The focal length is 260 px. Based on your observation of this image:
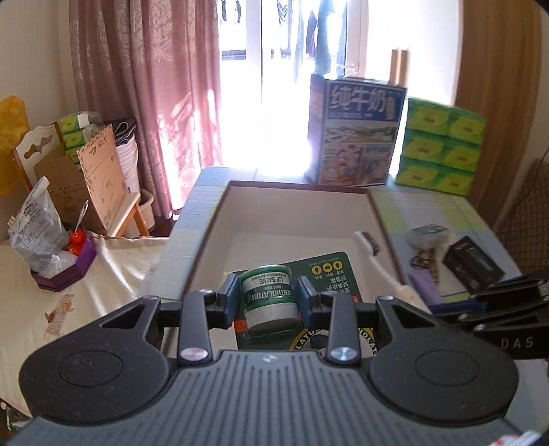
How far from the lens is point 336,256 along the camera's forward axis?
0.558 ft

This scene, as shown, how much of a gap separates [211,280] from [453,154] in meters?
0.688

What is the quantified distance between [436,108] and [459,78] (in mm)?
188

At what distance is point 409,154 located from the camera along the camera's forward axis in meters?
0.606

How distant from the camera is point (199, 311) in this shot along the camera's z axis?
8.3 cm

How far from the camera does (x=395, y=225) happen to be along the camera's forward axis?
0.520m

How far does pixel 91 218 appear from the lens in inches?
35.06

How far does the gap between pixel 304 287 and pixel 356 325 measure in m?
0.049

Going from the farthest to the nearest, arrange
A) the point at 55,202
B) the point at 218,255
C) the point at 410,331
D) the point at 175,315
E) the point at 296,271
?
the point at 55,202
the point at 218,255
the point at 296,271
the point at 175,315
the point at 410,331

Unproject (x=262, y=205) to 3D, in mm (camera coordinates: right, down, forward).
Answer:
(-11, -21, 453)

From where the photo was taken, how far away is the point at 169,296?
0.375m

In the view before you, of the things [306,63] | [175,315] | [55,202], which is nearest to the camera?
[175,315]

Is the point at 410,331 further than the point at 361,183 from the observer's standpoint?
No

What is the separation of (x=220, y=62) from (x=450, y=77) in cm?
112.2

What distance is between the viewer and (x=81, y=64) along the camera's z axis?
3.591 feet

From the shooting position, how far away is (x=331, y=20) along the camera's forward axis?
1285mm

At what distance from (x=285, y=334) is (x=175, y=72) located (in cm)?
153.6

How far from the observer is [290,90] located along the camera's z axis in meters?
1.531

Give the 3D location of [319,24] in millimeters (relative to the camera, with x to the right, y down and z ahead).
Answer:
(339, -1291, 1332)

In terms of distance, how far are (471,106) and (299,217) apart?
0.690 metres

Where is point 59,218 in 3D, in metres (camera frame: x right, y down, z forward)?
(-0.822, 0.002, 0.754)

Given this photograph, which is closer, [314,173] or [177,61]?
[314,173]

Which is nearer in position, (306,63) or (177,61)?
(177,61)
